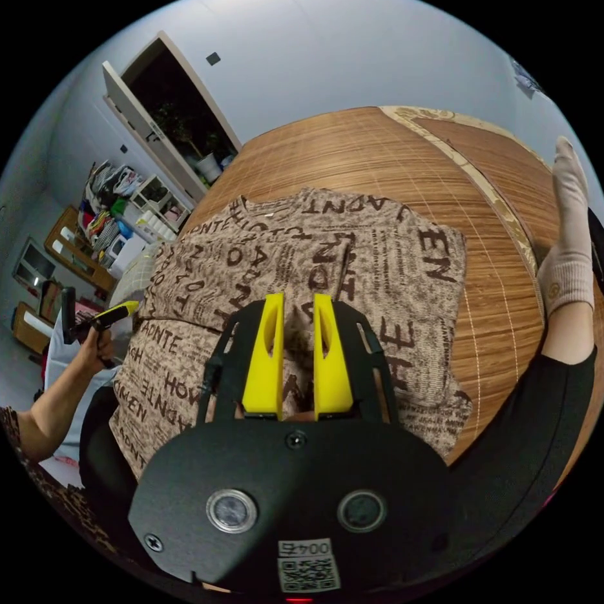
Is it the spot at (211, 193) or the spot at (433, 374) that's closer to the camera?

spot at (433, 374)

In this picture, how far from the camera is the spot at (193, 371)? I need it in inches. Digits only.

9.3

Is the spot at (291, 317) at a shallower depth than the spot at (150, 353)?

Yes.

